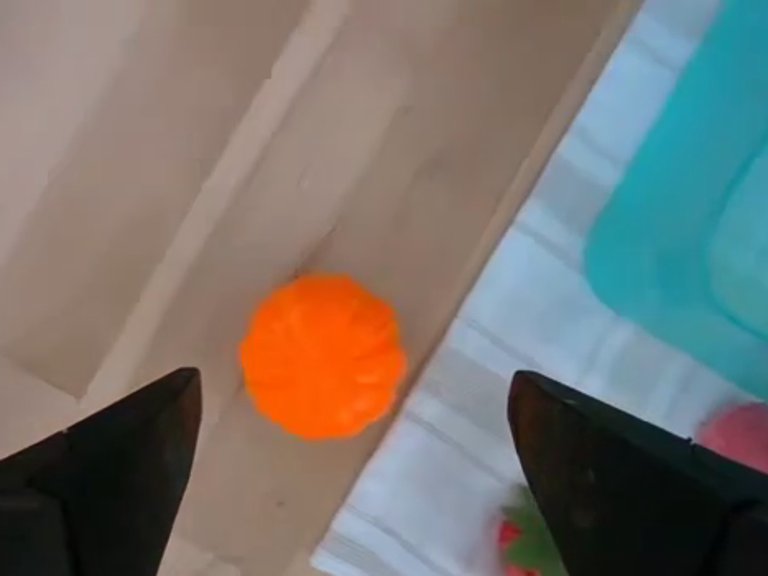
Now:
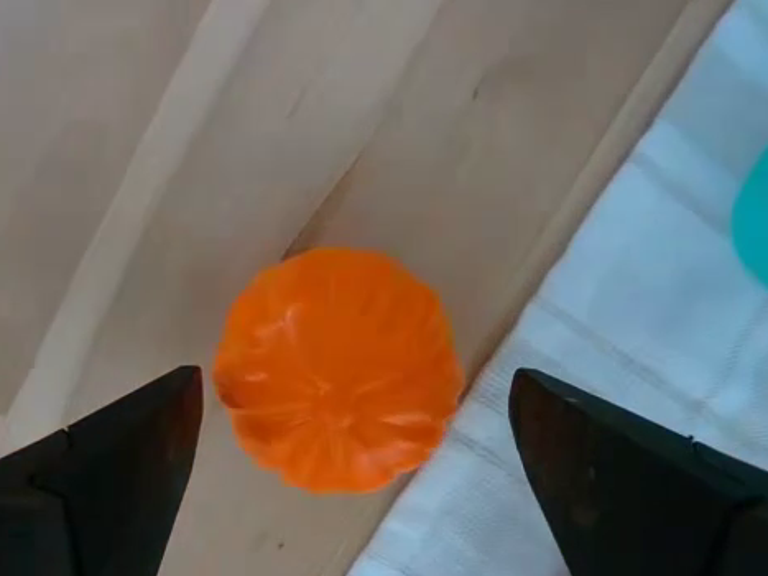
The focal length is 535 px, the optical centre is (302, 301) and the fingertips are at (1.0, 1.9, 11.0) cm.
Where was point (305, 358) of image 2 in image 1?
[304, 339]
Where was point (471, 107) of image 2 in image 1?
[413, 185]
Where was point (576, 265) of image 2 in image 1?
[485, 293]
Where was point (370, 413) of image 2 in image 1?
[346, 376]
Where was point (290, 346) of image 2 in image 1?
[294, 332]
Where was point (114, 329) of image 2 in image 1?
[168, 332]
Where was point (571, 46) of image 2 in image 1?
[472, 151]
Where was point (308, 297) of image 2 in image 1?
[306, 302]
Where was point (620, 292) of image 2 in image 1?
[515, 311]
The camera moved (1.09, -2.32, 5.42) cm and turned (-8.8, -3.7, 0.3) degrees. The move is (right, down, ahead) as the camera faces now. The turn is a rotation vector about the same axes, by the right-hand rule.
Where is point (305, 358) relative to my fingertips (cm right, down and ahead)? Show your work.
Match in image 1: (304, 339)
Lens distortion: small
Corrected for the turn = (304, 339) rotated by (8.8, 3.7, -0.3) degrees = (339, 257)
Shift in y = 257 - 358 = -101 px
Pixels from centre = 257 - 301 = -44 px
Depth = (focal length * move down - pixels from centre * move ahead) / shift = (535 * (-2.32) - (-44) * 5.42) / (-101) = (-1241.2 - (-238.48)) / (-101) = -1002.72 / (-101) = 9.9 cm
Right of the camera = (x - centre x) * depth / focal length = (305 - 302) * 9.9 / 535 = 0.1 cm
Down from the camera = (y - centre y) * depth / focal length = (358 - 301) * 9.9 / 535 = 1.1 cm
Offset = (right, down, depth) - fingertips = (0.1, 1.1, 9.9) - (1.0, 1.9, 11.0) = (-0.9, -0.8, -1.1) cm
Would closing now pinch that exact spot? maybe
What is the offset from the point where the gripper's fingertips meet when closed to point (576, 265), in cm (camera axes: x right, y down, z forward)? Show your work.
Match in image 1: (485, 293)
Lens distortion: small
Corrected for the turn = (485, 293) rotated by (8.8, 3.7, -0.3) degrees = (527, 208)
Shift in y = 208 - 265 = -57 px
Pixels from centre = 208 - 301 = -93 px
Depth = (focal length * move down - pixels from centre * move ahead) / shift = (535 * (-2.32) - (-93) * 5.42) / (-57) = (-1241.2 - (-504.06)) / (-57) = -737.14 / (-57) = 12.9 cm
Right of the camera = (x - centre x) * depth / focal length = (576 - 302) * 12.9 / 535 = 6.6 cm
Down from the camera = (y - centre y) * depth / focal length = (265 - 301) * 12.9 / 535 = -0.9 cm
Offset = (right, down, depth) - fingertips = (6.6, -0.9, 12.9) - (1.0, 1.9, 11.0) = (5.6, -2.8, 1.9) cm
Would closing now pinch that exact spot? no
